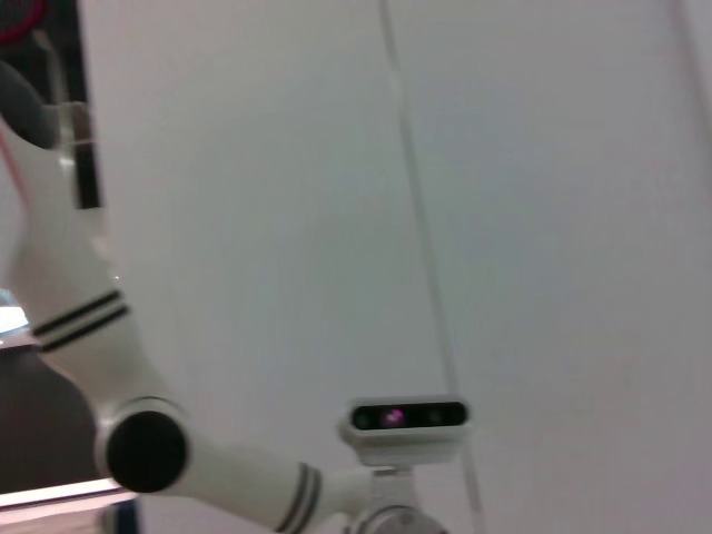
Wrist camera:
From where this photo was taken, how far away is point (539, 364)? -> 31.0 inches
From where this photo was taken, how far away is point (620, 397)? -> 31.0 inches
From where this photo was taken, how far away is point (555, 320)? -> 31.1 inches
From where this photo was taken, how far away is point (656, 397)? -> 31.2 inches
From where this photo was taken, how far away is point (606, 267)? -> 31.5 inches
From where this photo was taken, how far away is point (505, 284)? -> 30.9 inches
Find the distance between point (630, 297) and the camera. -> 31.5 inches
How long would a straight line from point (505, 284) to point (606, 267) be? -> 4.9 inches
